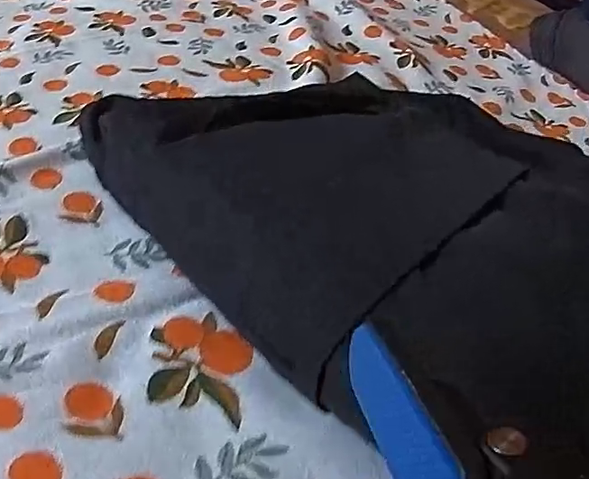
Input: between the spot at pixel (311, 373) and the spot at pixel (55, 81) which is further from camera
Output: The spot at pixel (55, 81).
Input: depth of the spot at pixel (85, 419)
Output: 196 millimeters.
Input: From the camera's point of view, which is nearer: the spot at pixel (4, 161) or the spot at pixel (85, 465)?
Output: The spot at pixel (85, 465).
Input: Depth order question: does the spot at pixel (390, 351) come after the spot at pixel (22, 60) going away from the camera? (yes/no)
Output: No.
